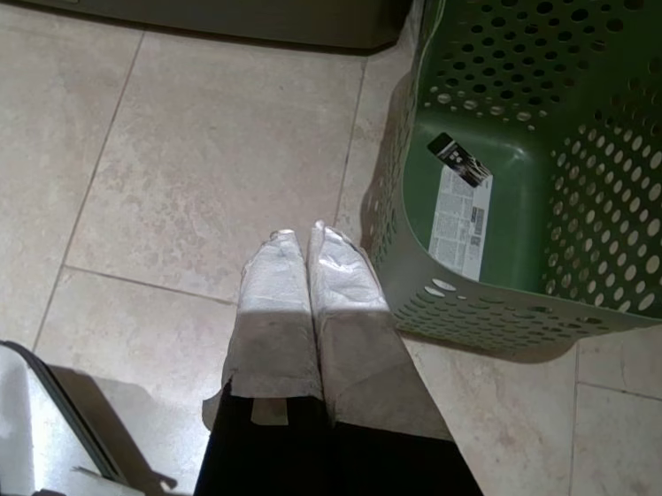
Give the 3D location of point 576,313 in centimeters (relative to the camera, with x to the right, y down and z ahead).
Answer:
(19.3, 5.3, 48.3)

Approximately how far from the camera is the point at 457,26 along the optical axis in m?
0.70

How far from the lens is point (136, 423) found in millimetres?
654

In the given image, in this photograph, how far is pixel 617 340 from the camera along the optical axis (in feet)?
2.57

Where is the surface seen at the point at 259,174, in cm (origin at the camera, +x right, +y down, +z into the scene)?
(-10.2, -10.2, 79.3)

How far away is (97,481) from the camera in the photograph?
408 mm

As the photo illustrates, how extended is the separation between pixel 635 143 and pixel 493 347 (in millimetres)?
269

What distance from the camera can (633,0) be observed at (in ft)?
2.11

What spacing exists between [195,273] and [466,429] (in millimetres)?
390

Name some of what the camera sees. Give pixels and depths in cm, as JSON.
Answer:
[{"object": "laundry basket", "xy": [573, 153], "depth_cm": 78.1}]

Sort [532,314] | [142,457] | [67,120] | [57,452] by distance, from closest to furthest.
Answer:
[57,452] < [532,314] < [142,457] < [67,120]

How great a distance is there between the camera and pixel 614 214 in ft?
2.20

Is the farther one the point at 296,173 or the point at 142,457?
the point at 296,173

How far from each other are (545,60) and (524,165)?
0.16 metres

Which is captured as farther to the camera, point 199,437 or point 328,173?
point 328,173

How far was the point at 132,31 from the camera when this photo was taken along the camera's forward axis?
846 mm

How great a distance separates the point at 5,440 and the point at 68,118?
1.703 ft

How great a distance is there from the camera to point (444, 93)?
2.653ft
